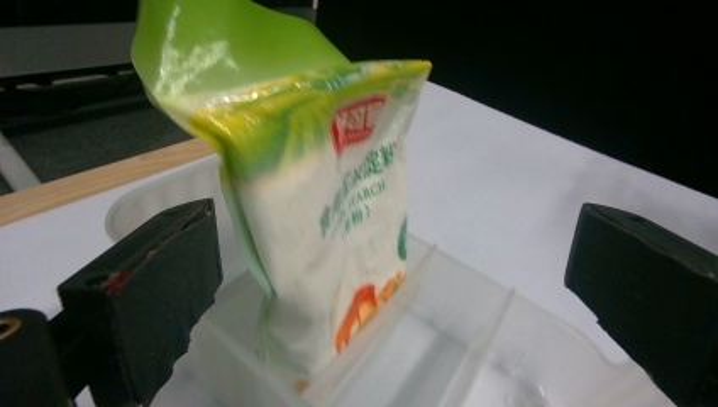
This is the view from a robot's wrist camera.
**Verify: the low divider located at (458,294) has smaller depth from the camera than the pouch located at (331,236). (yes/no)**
No.

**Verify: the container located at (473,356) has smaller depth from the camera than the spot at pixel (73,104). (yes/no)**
Yes.

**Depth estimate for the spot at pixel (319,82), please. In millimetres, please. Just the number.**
116

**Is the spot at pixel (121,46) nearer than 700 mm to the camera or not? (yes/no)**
No.

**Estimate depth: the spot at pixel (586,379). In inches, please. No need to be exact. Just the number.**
9

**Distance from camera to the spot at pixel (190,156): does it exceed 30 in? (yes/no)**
No.

